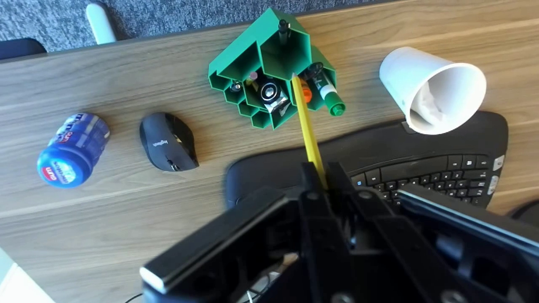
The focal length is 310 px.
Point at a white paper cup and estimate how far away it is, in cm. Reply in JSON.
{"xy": [410, 67], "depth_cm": 36.5}
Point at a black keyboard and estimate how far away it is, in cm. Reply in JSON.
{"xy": [390, 157], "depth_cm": 48.6}
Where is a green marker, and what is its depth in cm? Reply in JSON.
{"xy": [335, 105], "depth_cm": 32.6}
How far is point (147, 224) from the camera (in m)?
0.562
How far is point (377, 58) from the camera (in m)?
0.424
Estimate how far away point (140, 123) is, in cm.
43.9
